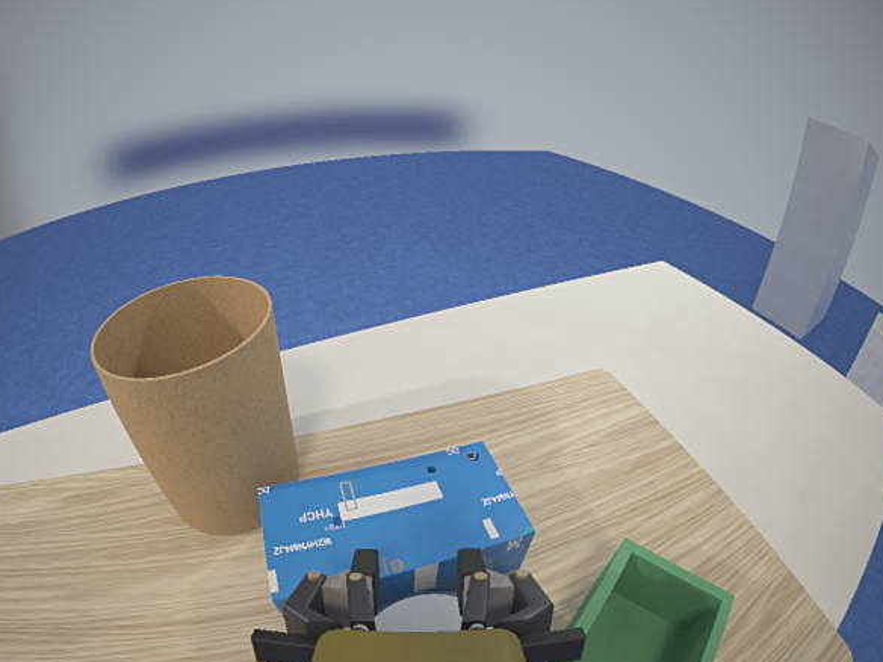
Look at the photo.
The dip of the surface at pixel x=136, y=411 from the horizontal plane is 89°.
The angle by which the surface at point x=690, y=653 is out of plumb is 0°.
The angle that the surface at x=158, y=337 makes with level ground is 89°.
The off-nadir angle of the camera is 58°.
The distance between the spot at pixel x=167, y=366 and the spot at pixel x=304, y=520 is 0.15 metres.
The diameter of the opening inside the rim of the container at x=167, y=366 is 0.11 metres.
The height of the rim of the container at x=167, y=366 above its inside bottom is 0.13 metres.
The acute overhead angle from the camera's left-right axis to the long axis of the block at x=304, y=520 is 21°.
